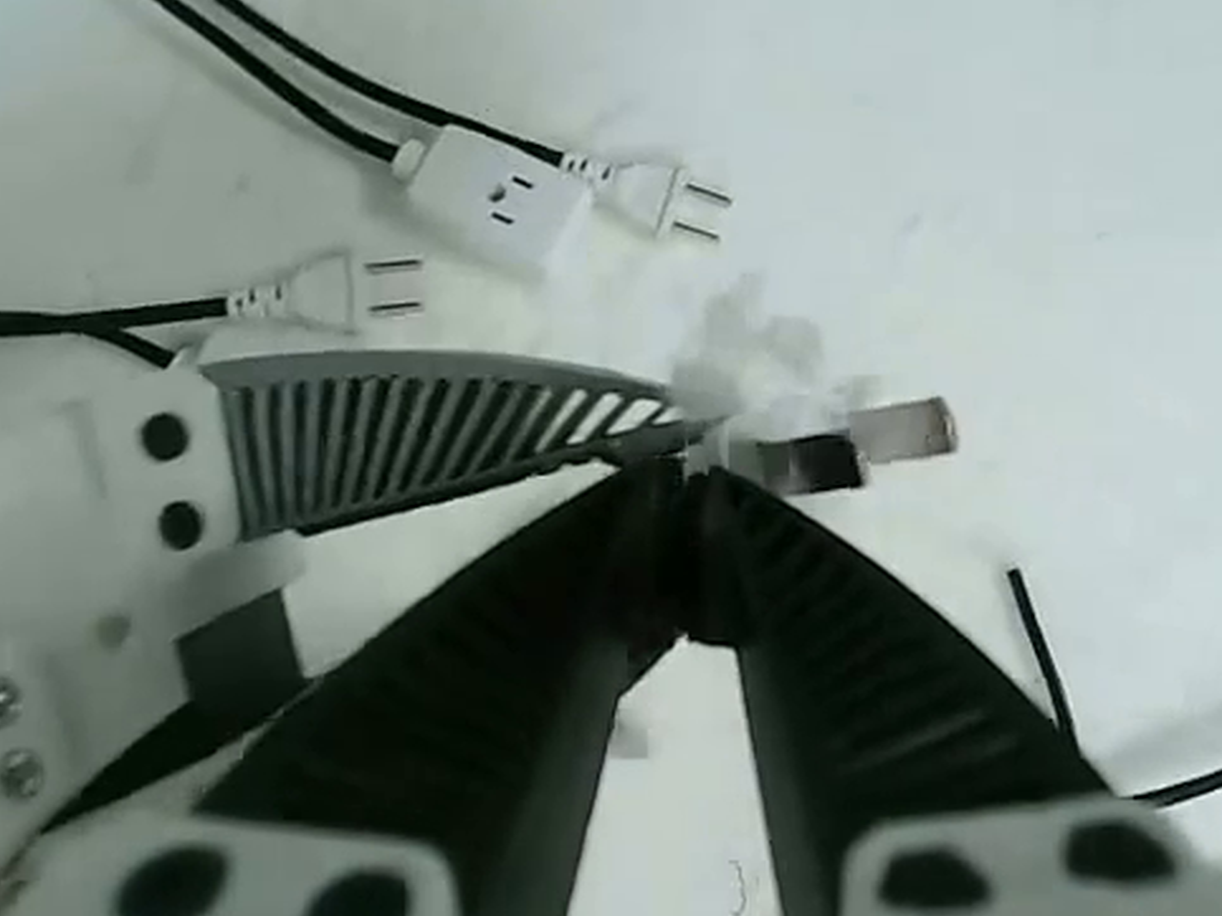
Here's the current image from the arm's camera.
(1) how long is the thing, the plug at <489, 201>
Tell me briefly.
Solution: I'd say 0.056 metres.
(2) Tell me if the plug at <489, 201> is wider than 0.054 metres.
Solution: No
(3) What depth does the camera see the plug at <489, 201> at? Tell me briefly.
Solution: Its depth is about 0.326 metres.
